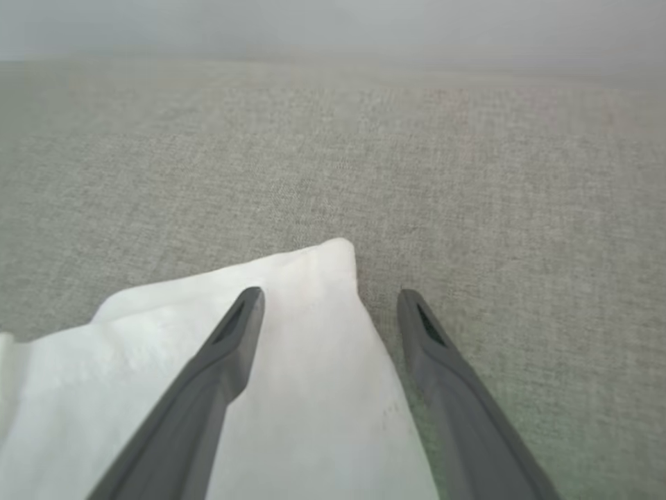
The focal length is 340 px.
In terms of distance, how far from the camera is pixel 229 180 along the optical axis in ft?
0.57

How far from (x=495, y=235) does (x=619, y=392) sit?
0.07 meters

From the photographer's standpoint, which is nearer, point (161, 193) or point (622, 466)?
point (622, 466)

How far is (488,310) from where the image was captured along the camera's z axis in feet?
0.44

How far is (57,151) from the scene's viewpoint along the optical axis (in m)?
0.20

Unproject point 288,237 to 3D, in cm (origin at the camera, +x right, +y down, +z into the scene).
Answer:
(-2.0, -0.6, 15.7)

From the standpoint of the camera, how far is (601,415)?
11.8 centimetres

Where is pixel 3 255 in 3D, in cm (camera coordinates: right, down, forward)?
(-17.1, 0.3, 17.1)

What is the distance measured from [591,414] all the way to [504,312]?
45mm

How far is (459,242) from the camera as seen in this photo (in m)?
0.15

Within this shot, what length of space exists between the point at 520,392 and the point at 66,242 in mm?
216

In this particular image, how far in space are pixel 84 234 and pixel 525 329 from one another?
20.7cm

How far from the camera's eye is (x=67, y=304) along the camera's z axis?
6.17 inches

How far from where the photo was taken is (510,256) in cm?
14.2

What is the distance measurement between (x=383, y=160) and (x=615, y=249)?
105mm

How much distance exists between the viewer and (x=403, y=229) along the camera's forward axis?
0.15m

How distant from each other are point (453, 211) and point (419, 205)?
0.59 inches

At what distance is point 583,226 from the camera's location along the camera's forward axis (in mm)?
142

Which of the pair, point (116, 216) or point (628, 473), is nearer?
point (628, 473)

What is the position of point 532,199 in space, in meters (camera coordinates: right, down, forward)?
(0.088, -0.022, 0.150)

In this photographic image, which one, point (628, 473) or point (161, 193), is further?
point (161, 193)
